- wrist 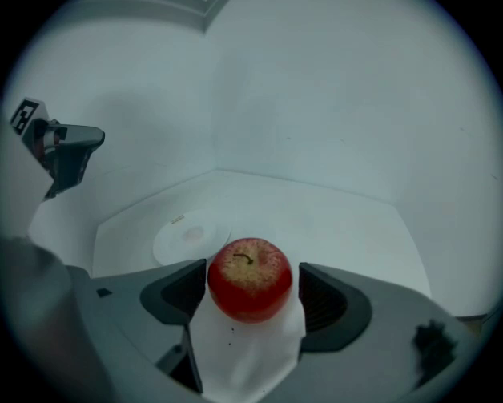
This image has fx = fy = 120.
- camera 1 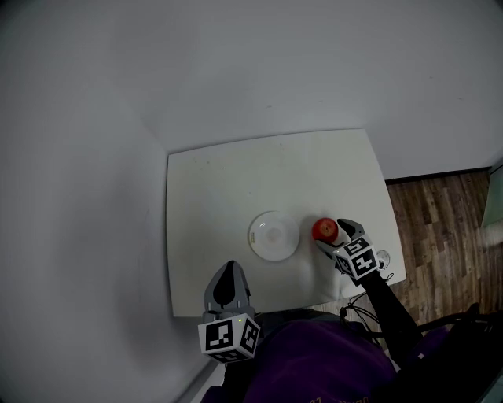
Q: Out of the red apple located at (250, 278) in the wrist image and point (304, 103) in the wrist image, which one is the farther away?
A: Point (304, 103) in the wrist image
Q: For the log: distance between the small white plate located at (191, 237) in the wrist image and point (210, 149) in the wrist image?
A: Approximately 530 mm
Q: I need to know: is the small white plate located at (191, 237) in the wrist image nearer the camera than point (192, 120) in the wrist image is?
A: Yep
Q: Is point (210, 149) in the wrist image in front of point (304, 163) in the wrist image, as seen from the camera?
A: Nope
